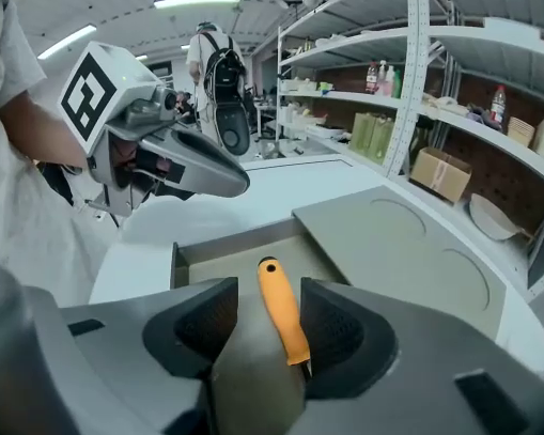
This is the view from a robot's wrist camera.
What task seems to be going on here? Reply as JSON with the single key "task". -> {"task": "handling an orange-handled tool with a gripper at an open grey box"}
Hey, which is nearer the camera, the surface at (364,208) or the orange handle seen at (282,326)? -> the orange handle seen at (282,326)
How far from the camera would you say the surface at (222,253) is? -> 18.2 centimeters
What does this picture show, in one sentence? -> It shows a close-up view from a gripper with an orange-handled tool between its fingers, over a grey box on a white table in a room with metal shelves.
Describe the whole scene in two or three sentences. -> A gripper's dark fingers sit on either side of an orange-handled tool above a shallow, partly covered grey box on a white table. Another hand-held gripper with a black-and-white marker is at the left, near a person in white clothing. Behind the table are metal shelves holding bottles, boxes and other items, and a person wearing a backpack stands farther back.
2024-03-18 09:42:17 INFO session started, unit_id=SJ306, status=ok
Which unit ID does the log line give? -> The unit ID in the log line is SJ306.
